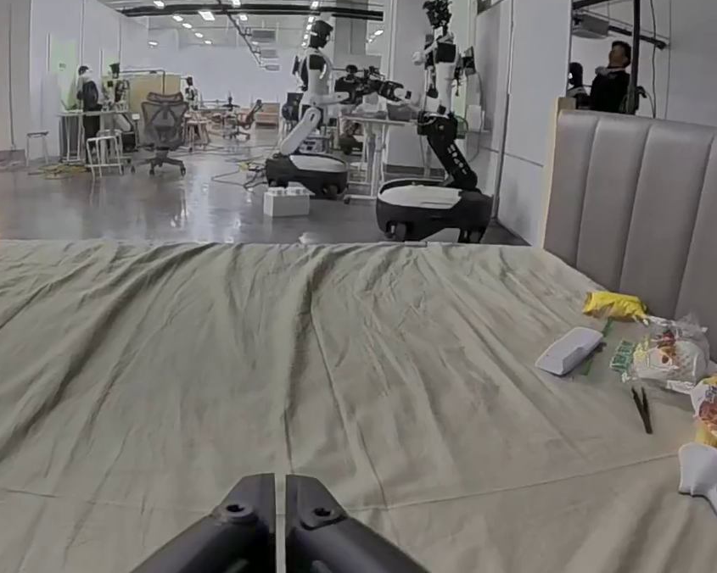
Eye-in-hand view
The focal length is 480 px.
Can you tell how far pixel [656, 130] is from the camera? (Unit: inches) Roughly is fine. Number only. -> 30
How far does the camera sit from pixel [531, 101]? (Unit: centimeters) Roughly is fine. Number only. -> 291
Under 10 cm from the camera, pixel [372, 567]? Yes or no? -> yes
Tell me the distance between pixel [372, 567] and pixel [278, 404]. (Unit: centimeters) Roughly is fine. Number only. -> 44
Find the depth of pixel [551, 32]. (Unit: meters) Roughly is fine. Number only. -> 2.52
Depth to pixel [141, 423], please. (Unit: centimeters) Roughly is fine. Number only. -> 43
